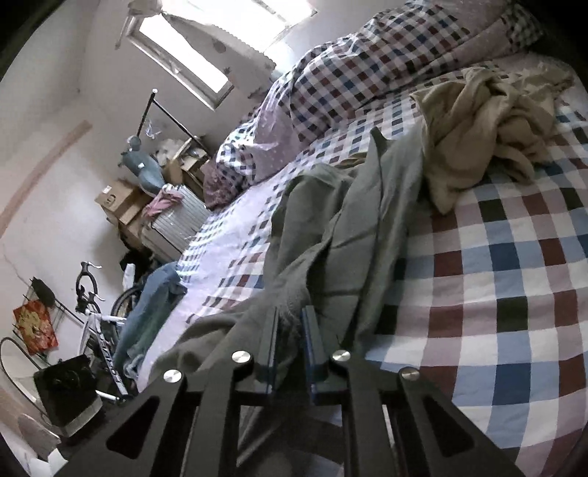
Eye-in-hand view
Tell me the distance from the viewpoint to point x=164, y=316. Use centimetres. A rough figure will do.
Approximately 53 cm.
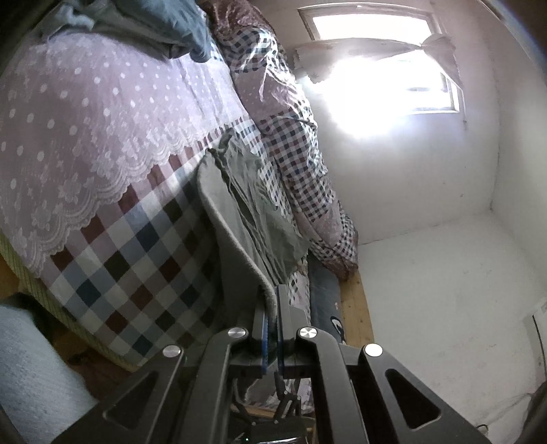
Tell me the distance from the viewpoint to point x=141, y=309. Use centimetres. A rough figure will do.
Approximately 20 cm.
